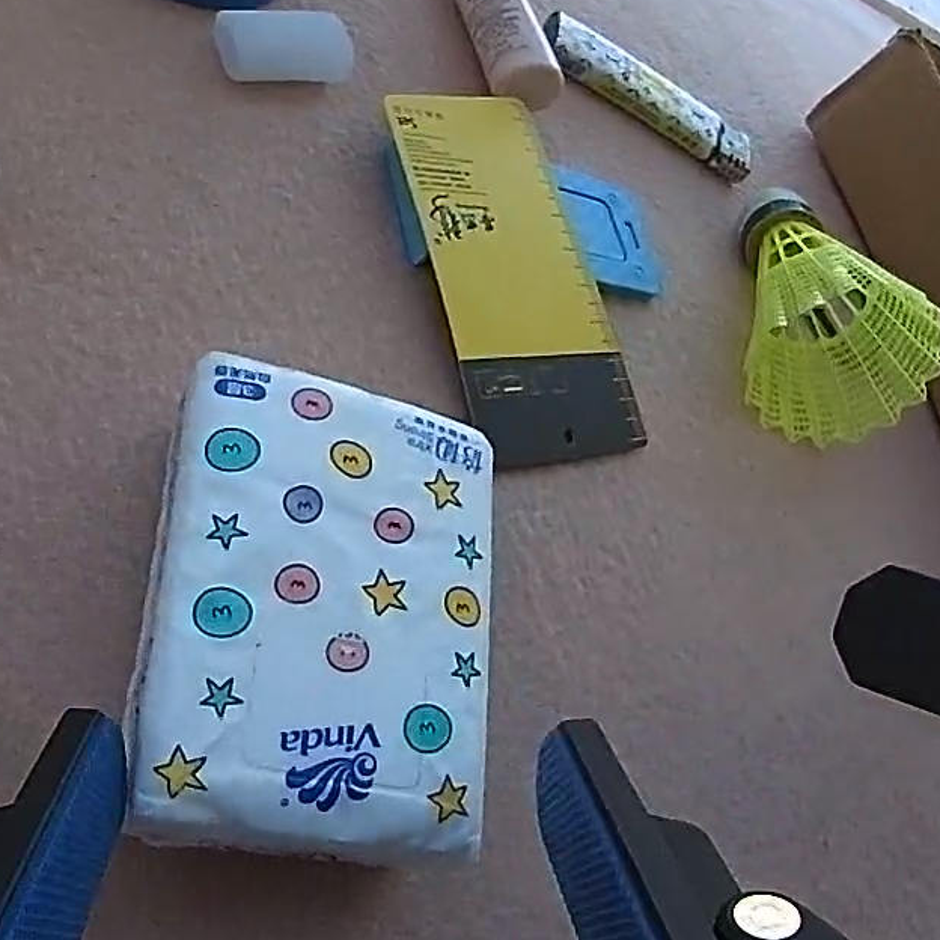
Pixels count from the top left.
Prompt: Is the list [the tissue pack, the yellow ruler card at 518,274] already sorted by image x from largest to smallest, with x growing rightward?
Response: no

Prompt: Which way would you flick the yellow shuttlecock, right or left from the camera's view, to shrink its gap to the yellow ruler card at 518,274?
Response: left

Prompt: Is it correct to say that the yellow ruler card at 518,274 sits farther from the camera than the tissue pack?
Response: yes

Prompt: If the arm swaps the places of the tissue pack and the yellow shuttlecock, which way does the yellow shuttlecock travel in the image, right or left?
Response: left

Prompt: After a quarter turn clockwise of the image, which of the yellow ruler card at 518,274 or the tissue pack lies closer to the left edge?
Response: the tissue pack

Prompt: Suppose a person claims the yellow shuttlecock is closer to the lens than the tissue pack. Is that person wrong or right?
Response: wrong

